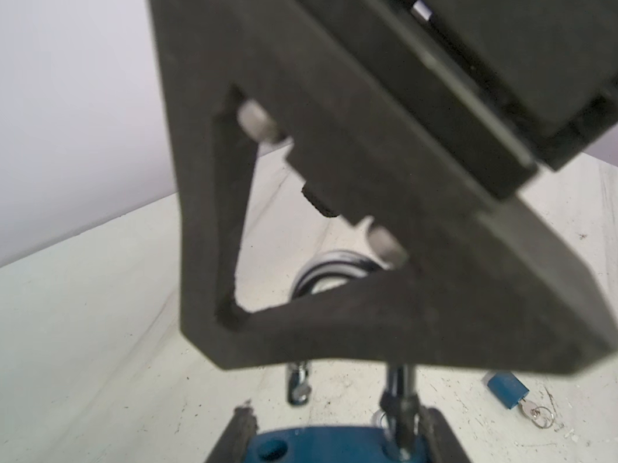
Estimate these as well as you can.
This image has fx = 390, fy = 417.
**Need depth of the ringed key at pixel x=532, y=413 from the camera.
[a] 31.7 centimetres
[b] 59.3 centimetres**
[a]

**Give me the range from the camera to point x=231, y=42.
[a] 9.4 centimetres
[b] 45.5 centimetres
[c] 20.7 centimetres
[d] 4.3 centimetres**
[d]

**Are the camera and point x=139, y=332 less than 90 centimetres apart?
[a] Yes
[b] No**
[a]

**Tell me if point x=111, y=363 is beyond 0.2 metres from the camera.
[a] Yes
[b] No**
[a]

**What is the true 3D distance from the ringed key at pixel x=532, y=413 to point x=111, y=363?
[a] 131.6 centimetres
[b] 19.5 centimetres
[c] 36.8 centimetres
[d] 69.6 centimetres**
[c]

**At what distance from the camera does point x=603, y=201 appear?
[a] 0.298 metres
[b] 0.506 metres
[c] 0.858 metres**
[b]

